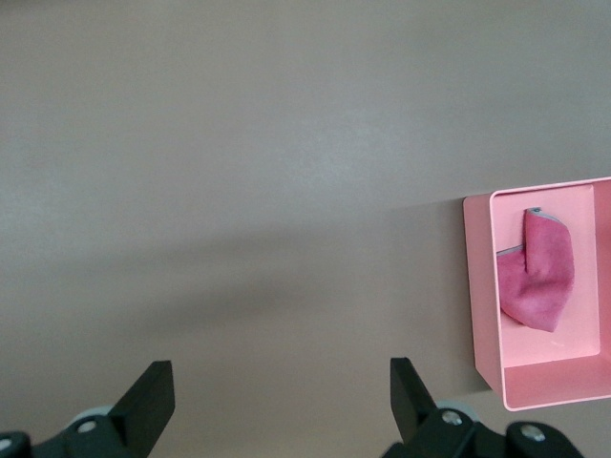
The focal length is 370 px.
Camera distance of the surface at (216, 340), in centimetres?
60.4
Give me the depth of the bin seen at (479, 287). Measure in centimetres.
56.7
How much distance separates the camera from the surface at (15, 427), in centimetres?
60.5
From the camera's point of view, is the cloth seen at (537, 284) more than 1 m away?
No.
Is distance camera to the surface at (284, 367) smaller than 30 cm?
No.
